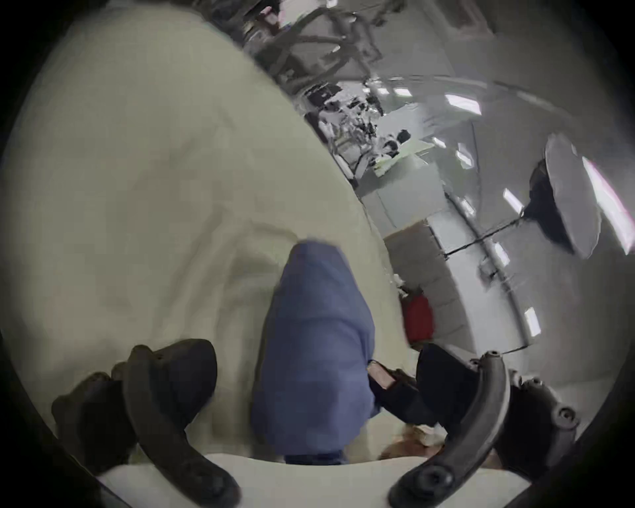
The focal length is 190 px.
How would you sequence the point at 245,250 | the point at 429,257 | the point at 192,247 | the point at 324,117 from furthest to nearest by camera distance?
the point at 324,117 > the point at 429,257 > the point at 245,250 > the point at 192,247

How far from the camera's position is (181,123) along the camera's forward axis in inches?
5.03

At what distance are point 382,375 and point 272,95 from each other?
775mm

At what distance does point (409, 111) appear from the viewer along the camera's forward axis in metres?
4.097

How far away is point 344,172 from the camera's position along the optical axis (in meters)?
2.724

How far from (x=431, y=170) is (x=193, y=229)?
352.6 cm

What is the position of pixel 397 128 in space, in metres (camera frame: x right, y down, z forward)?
(2.352, -3.753, 4.469)

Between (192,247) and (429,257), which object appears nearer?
(192,247)

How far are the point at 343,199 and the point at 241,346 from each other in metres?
0.599

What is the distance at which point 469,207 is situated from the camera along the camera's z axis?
6046 mm

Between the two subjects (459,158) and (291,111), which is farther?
(459,158)

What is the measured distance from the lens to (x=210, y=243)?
0.405 ft

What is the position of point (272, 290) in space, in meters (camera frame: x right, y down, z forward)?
(-0.041, 0.032, 0.164)

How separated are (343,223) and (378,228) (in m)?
3.251

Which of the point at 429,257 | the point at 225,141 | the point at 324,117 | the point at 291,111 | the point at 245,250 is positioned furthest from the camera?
the point at 324,117

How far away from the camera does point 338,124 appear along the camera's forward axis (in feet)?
10.220

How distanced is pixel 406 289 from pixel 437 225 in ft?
23.354

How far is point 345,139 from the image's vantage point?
3.332 meters

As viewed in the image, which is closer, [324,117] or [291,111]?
[291,111]

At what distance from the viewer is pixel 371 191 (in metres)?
3.163

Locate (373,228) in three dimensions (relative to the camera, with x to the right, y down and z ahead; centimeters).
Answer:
(32.4, -15.2, 106.8)

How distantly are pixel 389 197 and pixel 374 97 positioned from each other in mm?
2020

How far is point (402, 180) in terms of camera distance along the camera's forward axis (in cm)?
285.8
